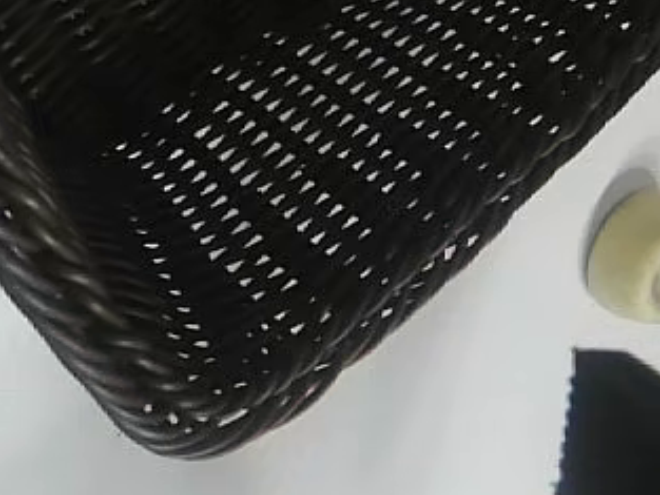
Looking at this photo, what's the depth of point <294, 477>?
466 mm

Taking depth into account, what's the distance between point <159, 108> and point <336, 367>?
102 mm

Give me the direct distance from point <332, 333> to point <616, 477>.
160 mm

